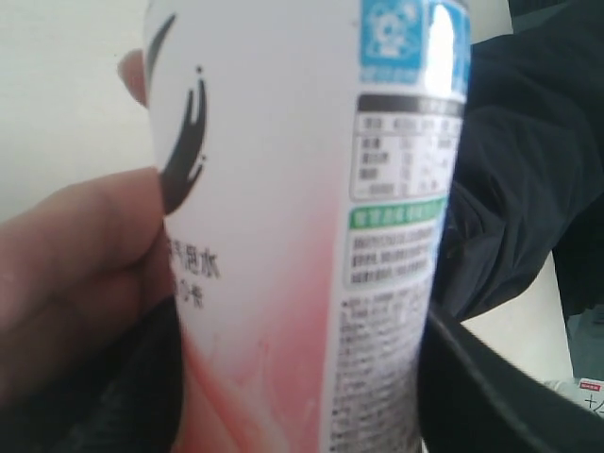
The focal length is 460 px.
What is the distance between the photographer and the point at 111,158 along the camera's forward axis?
0.213 m

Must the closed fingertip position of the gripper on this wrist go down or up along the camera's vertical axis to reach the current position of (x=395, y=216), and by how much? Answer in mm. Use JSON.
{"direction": "up", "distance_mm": 30}

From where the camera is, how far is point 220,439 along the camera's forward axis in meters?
0.088

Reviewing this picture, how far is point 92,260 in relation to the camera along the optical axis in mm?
102

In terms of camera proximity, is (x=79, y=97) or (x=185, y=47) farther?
(x=79, y=97)

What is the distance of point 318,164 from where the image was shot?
70 mm

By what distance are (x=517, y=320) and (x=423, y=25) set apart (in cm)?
48.6

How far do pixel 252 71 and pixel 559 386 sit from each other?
49.7 cm

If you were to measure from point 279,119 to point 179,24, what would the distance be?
0.067 ft

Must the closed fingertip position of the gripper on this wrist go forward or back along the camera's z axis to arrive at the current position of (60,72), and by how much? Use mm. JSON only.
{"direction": "forward", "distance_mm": 82}

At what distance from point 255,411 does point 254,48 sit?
0.061m

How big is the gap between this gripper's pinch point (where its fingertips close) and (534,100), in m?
0.295

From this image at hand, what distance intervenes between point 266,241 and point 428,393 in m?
0.055

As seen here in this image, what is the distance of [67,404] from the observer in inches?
2.72

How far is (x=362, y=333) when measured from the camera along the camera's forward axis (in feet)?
0.266

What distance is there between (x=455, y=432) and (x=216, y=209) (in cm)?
6.1

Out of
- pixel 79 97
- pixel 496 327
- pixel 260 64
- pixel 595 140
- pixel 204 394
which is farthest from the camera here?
pixel 496 327

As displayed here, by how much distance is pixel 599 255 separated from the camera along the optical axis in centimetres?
62.0

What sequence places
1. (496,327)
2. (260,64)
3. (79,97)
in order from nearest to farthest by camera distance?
1. (260,64)
2. (79,97)
3. (496,327)

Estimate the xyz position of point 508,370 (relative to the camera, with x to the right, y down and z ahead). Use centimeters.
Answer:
(3.7, 2.9, 8.4)

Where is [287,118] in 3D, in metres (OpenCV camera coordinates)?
(-0.002, -0.013, 0.068)

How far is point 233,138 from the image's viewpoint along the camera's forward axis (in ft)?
0.231

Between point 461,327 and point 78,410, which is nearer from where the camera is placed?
point 78,410

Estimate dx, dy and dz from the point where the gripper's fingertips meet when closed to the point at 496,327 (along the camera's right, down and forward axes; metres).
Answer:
(0.188, 0.086, 0.332)

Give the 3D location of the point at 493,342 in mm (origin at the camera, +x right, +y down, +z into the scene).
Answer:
(182, 129, 443)

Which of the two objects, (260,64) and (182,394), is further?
(182,394)

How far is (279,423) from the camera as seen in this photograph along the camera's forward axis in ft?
0.270
